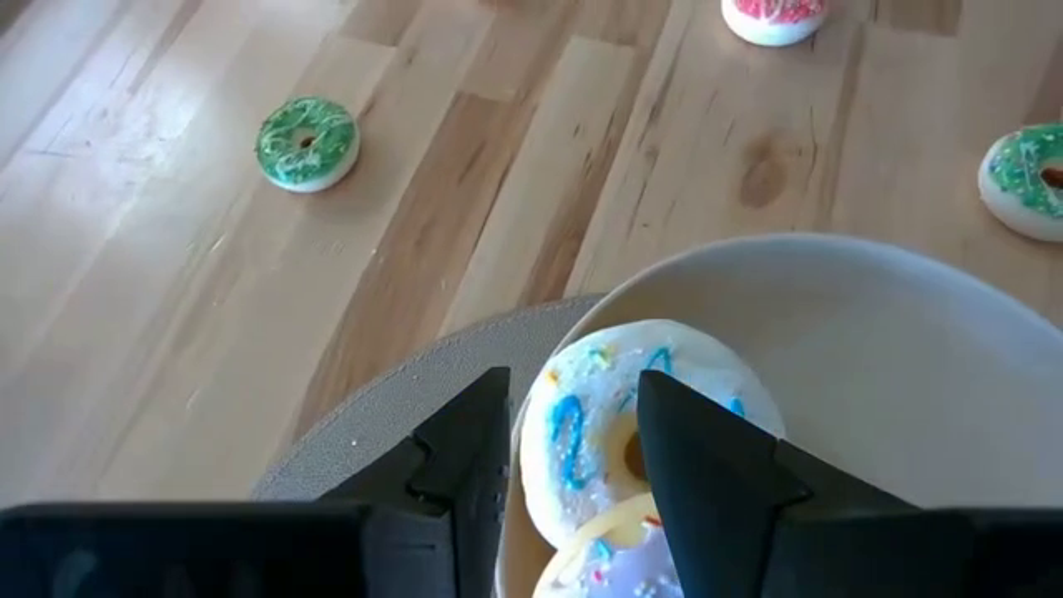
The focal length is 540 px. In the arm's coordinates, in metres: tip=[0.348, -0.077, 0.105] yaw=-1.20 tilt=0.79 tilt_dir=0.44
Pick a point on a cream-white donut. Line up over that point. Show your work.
Cream-white donut: at (600, 414)
Going straight down, the gripper lands at: (583, 444)
Offset right in the image ≈ 0.005 m
Offset up in the image ≈ 0.009 m
Image right, in the arm's axes = (cos(yaw), sin(yaw)) = (cos(-1.20), sin(-1.20)) = (0.362, -0.932)
Image up, in the arm's axes = (-sin(yaw), cos(yaw)) = (0.932, 0.362)
Move = offset right * image right + offset up * image up = 0.005 * (0.362, -0.932) + 0.009 * (0.932, 0.362) = (0.010, -0.001) m
Goal = tip + move = (0.348, -0.077) + (0.010, -0.001) = (0.358, -0.078) m
Distance to move = sqrt(0.010^2 + (-0.001)^2) = 0.010 m
Lined up already (within 0.02 m)? 0.010 < 0.02, so yes
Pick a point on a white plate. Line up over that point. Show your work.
White plate: at (899, 333)
Going straight down, the gripper lands at: (583, 444)
Offset right in the image ≈ 0.114 m
Offset up in the image ≈ 0.042 m
Image right, in the arm's axes = (cos(yaw), sin(yaw)) = (cos(-1.20), sin(-1.20)) = (0.362, -0.932)
Image up, in the arm's axes = (-sin(yaw), cos(yaw)) = (0.932, 0.362)
Move = offset right * image right + offset up * image up = 0.114 * (0.362, -0.932) + 0.042 * (0.932, 0.362) = (0.080, -0.091) m
Goal = tip + move = (0.348, -0.077) + (0.080, -0.091) = (0.428, -0.168) m
Distance to move = sqrt(0.080^2 + (-0.091)^2) = 0.121 m
Lined up already (within 0.02 m)? 0.121 >= 0.02, so no
